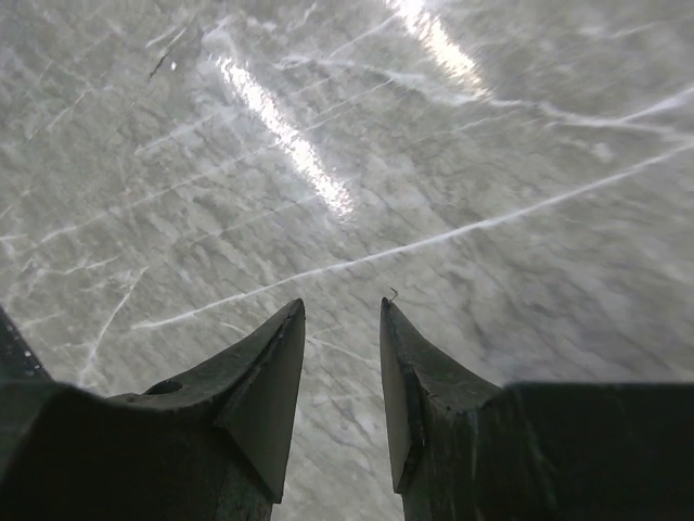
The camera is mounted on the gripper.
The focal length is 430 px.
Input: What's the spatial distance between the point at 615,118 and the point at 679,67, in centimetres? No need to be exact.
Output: 3 cm
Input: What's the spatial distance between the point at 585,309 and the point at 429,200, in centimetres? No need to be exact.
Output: 9 cm
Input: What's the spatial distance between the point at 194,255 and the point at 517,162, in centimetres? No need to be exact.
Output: 19 cm
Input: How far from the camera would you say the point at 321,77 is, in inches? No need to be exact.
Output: 9 in
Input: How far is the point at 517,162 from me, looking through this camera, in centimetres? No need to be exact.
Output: 19 cm
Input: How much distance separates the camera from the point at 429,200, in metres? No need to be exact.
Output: 0.21 m
